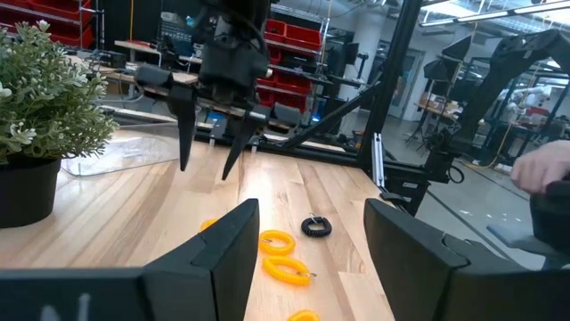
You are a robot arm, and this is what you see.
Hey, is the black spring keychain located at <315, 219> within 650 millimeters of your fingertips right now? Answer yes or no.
Yes.

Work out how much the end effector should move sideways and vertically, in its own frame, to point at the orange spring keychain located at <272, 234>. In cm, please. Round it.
Left: 3 centimeters; down: 19 centimeters.

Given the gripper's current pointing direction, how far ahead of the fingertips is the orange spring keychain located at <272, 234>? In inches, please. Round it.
10 inches.

